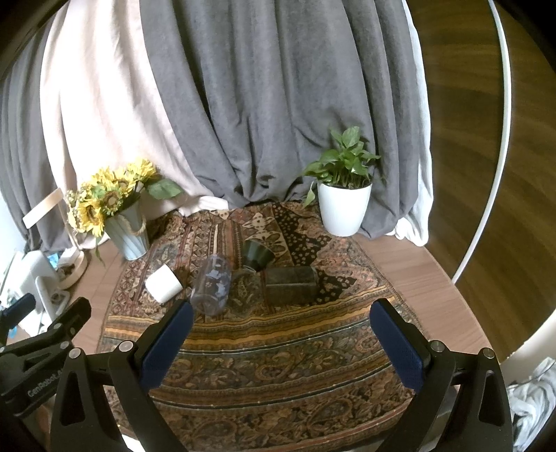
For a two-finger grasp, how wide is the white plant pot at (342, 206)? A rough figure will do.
About 118 millimetres across.

